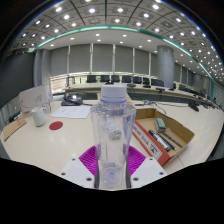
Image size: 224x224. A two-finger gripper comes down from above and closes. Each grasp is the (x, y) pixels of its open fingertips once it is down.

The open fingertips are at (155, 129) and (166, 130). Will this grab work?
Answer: Yes

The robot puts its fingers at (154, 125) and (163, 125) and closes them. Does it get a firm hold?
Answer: Yes

